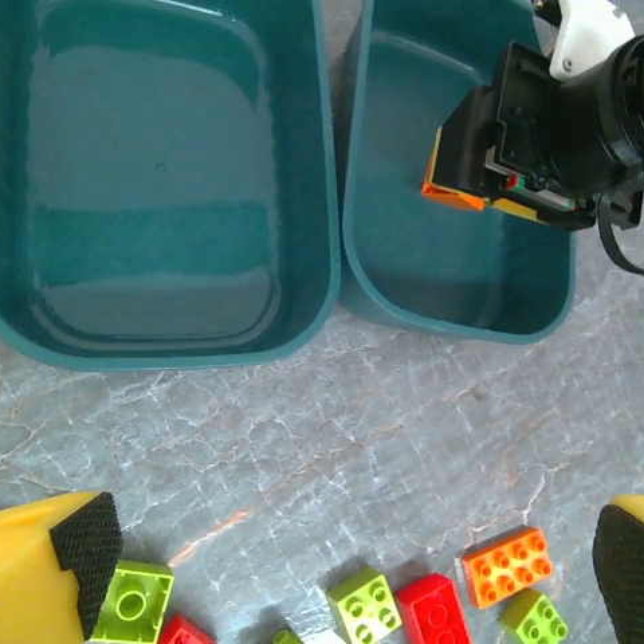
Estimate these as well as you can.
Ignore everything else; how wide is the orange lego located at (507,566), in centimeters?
Just about 3.4 centimetres.
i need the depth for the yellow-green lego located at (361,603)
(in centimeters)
Around 29.4 centimetres.
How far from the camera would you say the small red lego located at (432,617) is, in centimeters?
It's roughly 31.1 centimetres from the lens.
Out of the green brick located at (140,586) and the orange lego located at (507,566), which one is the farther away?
The orange lego is further away.
